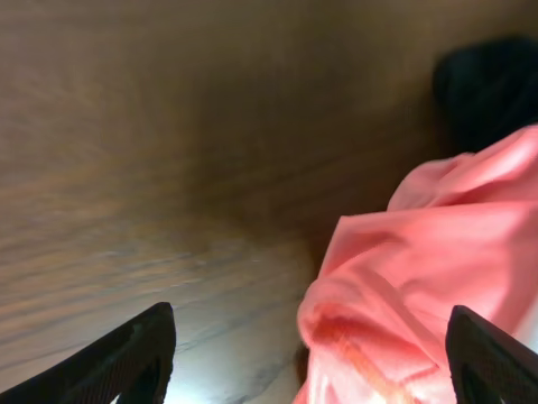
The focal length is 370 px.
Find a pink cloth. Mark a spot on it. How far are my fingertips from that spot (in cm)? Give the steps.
Where the fingertips would meet: at (309, 333), depth: about 9.5 cm
Pink cloth: at (460, 247), depth: about 11.9 cm
Ahead = object depth - fingertip depth = 11.9 - 9.5 = 2.4 cm
Right of the fingertips: about 4.9 cm
Down from the fingertips: about -1.9 cm
Distance = sqrt(ahead^2 + right^2 + down^2) = sqrt(2.4^2 + 4.9^2 + (-1.9)^2) = 5.8 cm
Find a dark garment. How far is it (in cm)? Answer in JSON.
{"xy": [499, 77], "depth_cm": 15.5}
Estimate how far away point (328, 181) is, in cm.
16.2
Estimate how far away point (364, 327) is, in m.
0.123
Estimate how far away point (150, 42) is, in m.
0.148
